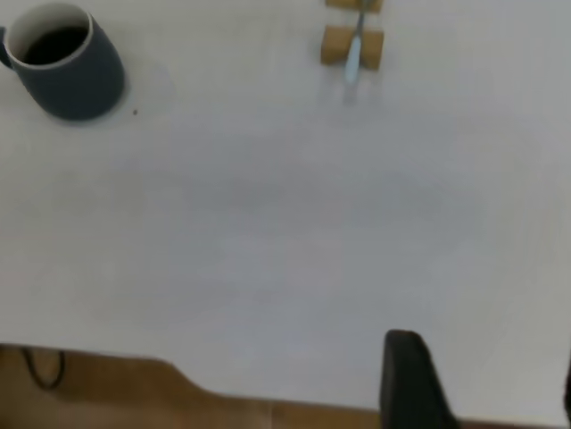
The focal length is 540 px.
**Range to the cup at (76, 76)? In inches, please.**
Maybe 19.4 inches.

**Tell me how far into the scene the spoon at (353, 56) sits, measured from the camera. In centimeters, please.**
I'd say 54.1 centimeters.

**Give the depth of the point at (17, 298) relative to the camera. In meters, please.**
That's 0.486 meters.

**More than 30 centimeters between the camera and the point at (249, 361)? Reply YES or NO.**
YES.

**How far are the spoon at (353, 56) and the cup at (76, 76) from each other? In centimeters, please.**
Straight line: 26.3 centimeters.

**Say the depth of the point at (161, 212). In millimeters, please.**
512 millimeters, roughly.

